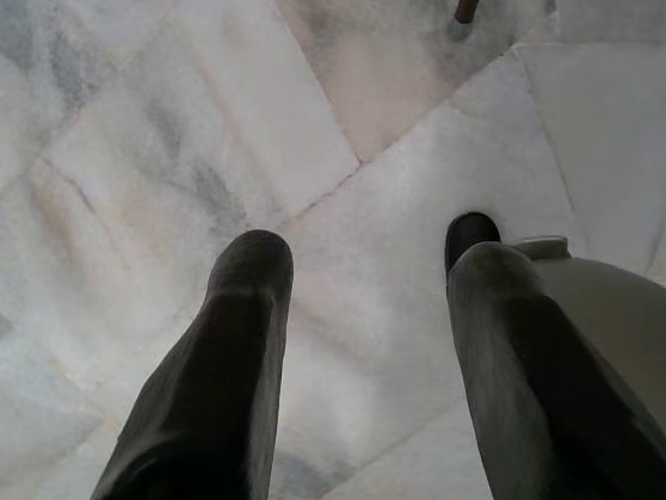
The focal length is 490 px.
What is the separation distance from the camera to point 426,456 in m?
0.657

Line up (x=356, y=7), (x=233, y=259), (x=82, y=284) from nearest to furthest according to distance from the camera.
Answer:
(x=233, y=259), (x=356, y=7), (x=82, y=284)

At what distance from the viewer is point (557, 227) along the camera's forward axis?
1.969 feet

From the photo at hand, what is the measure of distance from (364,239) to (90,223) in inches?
14.62

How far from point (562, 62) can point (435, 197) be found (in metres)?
0.221

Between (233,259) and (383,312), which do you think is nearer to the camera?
(233,259)

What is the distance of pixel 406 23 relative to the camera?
58.3 centimetres

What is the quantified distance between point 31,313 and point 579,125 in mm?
777

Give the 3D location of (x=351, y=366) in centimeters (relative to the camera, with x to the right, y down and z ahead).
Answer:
(2.5, 15.6, 64.8)

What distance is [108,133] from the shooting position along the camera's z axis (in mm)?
630

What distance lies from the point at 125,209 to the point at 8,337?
10.63 inches

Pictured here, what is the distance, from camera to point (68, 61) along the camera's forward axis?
0.618 m

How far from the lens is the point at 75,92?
2.047 ft

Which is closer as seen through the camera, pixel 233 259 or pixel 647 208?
pixel 233 259

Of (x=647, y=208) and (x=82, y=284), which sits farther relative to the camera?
(x=82, y=284)

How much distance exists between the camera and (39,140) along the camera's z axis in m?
0.641

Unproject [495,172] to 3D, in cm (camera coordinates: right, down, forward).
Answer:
(20.2, -9.6, 59.8)

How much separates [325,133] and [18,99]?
0.406 m

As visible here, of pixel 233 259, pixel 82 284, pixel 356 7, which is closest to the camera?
pixel 233 259

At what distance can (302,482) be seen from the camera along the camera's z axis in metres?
0.681

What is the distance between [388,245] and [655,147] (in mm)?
345

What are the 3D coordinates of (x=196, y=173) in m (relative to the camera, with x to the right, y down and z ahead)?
(-0.177, -0.099, 0.630)

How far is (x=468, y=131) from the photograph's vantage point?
594 millimetres
